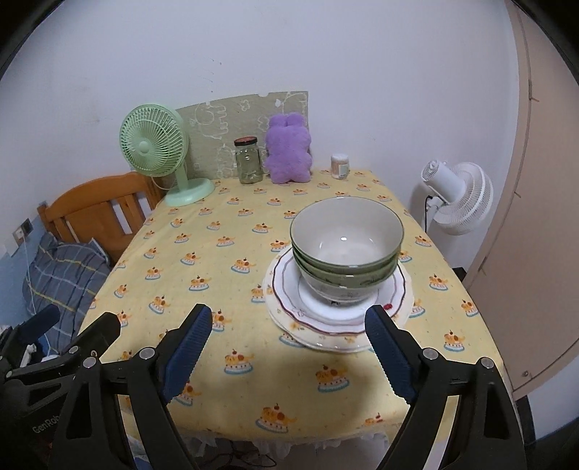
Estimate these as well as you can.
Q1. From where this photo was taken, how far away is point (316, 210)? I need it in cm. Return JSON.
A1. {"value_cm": 27.9}

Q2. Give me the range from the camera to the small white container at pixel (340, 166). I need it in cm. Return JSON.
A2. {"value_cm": 64.2}

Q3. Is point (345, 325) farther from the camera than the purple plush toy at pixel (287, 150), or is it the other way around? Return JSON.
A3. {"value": "purple plush toy at pixel (287, 150)"}

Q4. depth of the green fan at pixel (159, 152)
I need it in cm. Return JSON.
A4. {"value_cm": 45.8}

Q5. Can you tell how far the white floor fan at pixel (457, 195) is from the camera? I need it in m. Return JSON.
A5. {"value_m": 0.581}

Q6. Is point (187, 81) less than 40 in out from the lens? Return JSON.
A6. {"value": true}

